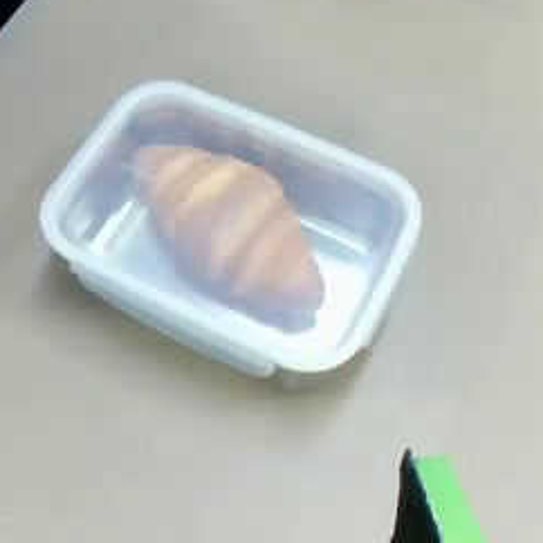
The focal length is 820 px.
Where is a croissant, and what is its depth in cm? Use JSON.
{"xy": [227, 223], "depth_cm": 45.9}
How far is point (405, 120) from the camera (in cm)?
53.4
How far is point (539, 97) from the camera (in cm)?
53.9
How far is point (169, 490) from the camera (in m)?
0.422
